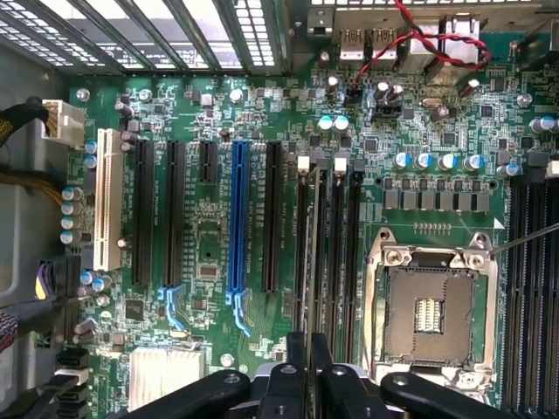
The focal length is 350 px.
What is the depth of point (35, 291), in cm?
20.7
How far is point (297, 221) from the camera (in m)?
0.21
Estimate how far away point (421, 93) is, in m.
0.20
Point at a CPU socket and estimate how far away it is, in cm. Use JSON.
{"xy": [428, 309], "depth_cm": 20.4}
